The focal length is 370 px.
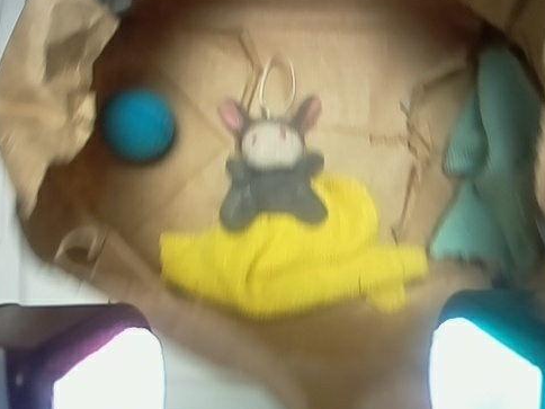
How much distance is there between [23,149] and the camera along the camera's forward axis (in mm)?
127

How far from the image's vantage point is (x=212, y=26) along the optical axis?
228 millimetres

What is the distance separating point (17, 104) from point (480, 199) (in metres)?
0.232

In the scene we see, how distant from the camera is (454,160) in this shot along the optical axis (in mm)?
217

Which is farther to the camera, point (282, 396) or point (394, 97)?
point (394, 97)

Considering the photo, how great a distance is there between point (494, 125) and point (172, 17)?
197 mm

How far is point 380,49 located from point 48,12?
18.0 centimetres

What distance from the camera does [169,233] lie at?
22.9cm

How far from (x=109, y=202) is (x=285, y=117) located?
12.0 centimetres

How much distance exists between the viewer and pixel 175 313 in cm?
11.6

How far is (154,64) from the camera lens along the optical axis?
229 millimetres

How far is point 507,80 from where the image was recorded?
0.183 meters

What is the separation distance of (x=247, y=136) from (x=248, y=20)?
0.086 m

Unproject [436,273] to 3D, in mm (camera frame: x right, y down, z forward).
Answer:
(97, 41, 217)

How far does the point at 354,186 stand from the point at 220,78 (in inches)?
4.19

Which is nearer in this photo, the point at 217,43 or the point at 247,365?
the point at 247,365

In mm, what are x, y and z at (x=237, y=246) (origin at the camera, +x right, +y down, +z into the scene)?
(-20, 23, 208)

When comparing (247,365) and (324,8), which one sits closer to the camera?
(247,365)

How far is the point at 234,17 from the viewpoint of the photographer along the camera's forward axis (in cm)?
22.7

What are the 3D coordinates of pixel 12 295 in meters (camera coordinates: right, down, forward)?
(-0.172, 0.061, 0.241)

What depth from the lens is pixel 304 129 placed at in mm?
230
